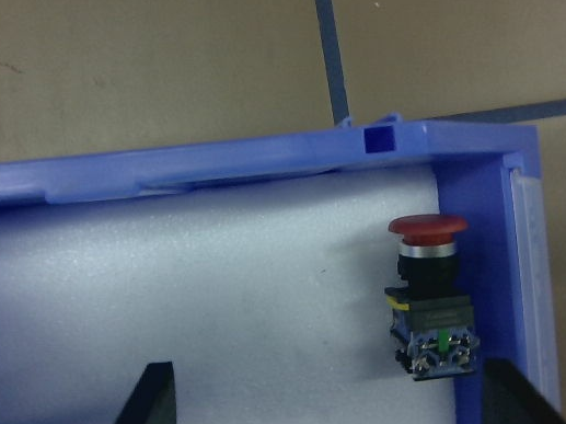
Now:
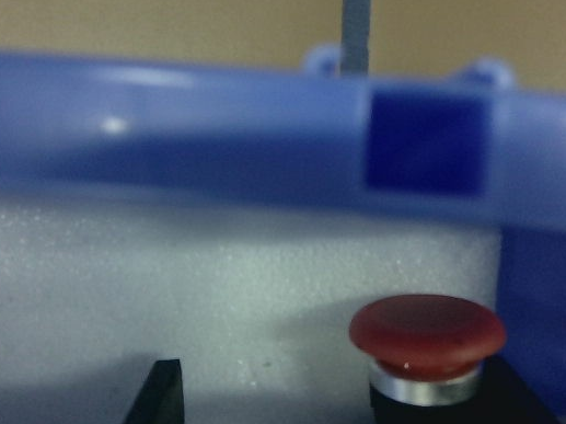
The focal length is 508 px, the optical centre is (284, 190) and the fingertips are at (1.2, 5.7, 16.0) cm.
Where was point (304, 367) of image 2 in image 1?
[344, 270]
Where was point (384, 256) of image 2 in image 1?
[375, 201]
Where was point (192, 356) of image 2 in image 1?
[281, 274]
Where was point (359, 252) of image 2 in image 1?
[361, 201]
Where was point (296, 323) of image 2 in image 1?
[335, 246]
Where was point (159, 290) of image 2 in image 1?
[255, 242]
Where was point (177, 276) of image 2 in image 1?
[266, 232]
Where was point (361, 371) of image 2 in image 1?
[380, 265]
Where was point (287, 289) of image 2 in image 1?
[327, 229]
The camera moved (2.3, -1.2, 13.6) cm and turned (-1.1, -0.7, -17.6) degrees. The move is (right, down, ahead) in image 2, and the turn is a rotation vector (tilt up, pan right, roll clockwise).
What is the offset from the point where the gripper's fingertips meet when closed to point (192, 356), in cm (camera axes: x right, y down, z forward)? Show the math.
Same point in image 1: (281, 274)
Lens distortion: small
Corrected for the turn = (281, 274) rotated by (1.1, 0.7, 17.6) degrees = (263, 260)
Disparity in y = 260 - 356 = -96 px
Pixels from centre = 260 - 190 = 70 px
Depth = (focal length * move down - pixels from centre * move ahead) / disparity = (508 * (-1.2) - 70 * 13.6) / (-96) = (-609.6 - 952) / (-96) = -1561.6 / (-96) = 16.3 cm
Right of the camera = (x - centre x) * depth / focal length = (192 - 284) * 16.3 / 508 = -3.0 cm
Down from the camera = (y - centre y) * depth / focal length = (356 - 190) * 16.3 / 508 = 5.3 cm
Offset = (right, down, depth) - fingertips = (-3.0, 5.3, 16.3) - (1.2, 5.7, 16.0) = (-4.2, -0.4, 0.3) cm
Would closing now pinch that exact spot? maybe
